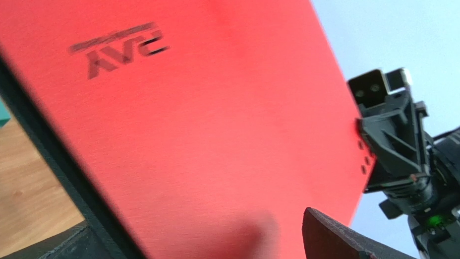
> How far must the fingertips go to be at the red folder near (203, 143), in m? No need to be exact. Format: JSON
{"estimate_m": 0.04}
